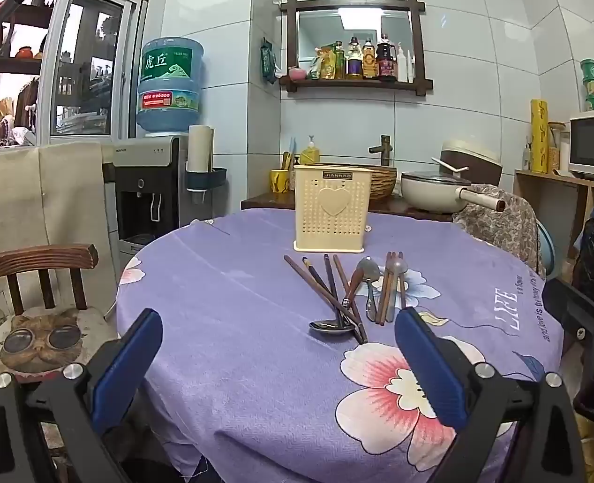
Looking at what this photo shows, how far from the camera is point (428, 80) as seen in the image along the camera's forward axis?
1.135 m

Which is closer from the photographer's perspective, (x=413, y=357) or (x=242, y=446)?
(x=413, y=357)

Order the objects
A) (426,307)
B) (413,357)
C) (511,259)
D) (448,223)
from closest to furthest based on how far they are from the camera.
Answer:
(413,357) → (426,307) → (511,259) → (448,223)

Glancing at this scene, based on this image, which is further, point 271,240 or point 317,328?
point 271,240

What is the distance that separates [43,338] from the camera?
0.325 m

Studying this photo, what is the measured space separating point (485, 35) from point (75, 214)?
2.089 metres

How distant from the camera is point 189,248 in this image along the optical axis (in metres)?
0.515

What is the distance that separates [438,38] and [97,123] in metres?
1.678

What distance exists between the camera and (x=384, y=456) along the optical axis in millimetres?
146

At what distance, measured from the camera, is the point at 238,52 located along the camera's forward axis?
0.985m

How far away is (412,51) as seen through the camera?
3.728ft

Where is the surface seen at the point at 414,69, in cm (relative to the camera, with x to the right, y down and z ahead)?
(59.5, -82.7, 114.7)

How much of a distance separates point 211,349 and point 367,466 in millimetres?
170

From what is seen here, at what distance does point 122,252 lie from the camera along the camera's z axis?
1.042 m

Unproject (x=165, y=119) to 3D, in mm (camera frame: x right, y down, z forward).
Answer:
(-484, -451, 922)

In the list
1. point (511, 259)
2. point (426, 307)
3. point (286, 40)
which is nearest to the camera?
point (426, 307)

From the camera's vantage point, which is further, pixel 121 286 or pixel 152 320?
pixel 121 286

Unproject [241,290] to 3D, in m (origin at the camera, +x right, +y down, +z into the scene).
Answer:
(-0.072, 0.064, 0.370)

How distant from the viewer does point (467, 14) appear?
3.196 ft

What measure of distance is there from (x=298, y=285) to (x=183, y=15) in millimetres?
1383

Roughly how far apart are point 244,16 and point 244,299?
46.38 inches

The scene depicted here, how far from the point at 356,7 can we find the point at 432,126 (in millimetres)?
748

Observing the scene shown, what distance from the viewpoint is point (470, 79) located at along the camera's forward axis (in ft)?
3.614
